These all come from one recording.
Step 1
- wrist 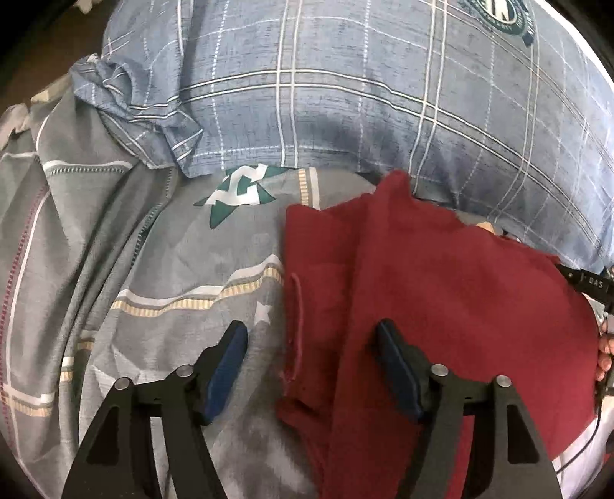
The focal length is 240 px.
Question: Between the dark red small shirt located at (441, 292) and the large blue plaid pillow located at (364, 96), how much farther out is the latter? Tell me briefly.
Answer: Just about 59 mm.

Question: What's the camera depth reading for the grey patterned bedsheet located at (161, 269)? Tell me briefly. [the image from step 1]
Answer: Close to 162 mm.

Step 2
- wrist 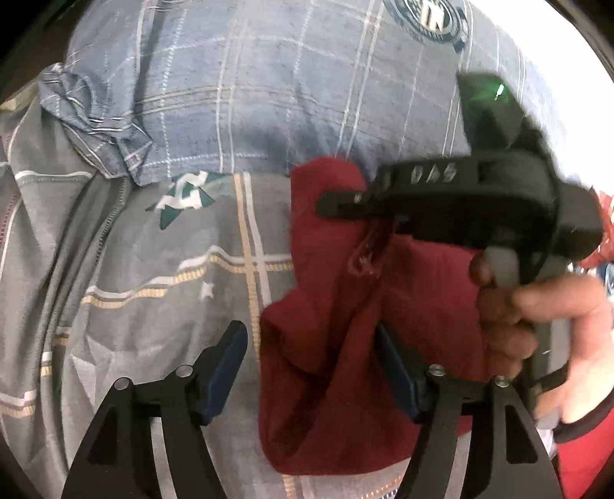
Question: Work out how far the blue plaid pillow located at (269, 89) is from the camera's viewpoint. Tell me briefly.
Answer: 216 mm, roughly.

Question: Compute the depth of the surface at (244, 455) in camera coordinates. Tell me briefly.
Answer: It's 104 mm away.

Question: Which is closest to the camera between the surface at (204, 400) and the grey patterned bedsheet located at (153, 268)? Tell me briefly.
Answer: The surface at (204, 400) is nearer the lens.

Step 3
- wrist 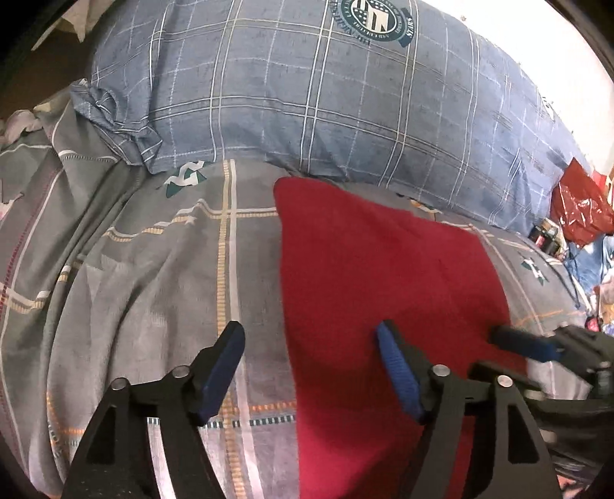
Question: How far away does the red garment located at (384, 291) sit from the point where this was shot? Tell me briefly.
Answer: It's about 141 mm away.

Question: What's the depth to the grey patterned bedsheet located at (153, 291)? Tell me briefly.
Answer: The grey patterned bedsheet located at (153, 291) sits about 169 mm away.

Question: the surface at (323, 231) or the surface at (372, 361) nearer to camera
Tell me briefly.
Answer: The nearer one is the surface at (372, 361).

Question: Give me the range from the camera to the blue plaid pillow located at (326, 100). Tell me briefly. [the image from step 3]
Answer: 317 mm or so.

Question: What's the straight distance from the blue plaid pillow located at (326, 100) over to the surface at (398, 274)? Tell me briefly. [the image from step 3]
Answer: About 311 mm.

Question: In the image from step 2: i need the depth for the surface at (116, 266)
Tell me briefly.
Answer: Somewhere near 163 mm.

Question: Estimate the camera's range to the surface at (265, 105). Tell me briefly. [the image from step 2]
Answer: Approximately 226 mm.

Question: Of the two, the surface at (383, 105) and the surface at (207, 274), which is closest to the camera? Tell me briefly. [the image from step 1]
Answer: The surface at (207, 274), it seems.

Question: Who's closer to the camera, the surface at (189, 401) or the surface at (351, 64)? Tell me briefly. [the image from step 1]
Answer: The surface at (189, 401), I think.

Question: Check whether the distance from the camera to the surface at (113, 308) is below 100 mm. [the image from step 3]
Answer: no

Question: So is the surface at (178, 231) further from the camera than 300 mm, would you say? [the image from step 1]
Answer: no

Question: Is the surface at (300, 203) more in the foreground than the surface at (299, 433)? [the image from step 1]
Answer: no

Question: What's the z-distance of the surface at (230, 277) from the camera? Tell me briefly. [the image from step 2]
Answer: It's about 180 mm away.

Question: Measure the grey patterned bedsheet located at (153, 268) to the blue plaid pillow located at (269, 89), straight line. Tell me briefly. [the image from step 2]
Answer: The distance is about 221 mm.

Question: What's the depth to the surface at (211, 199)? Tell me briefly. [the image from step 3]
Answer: Close to 270 mm.

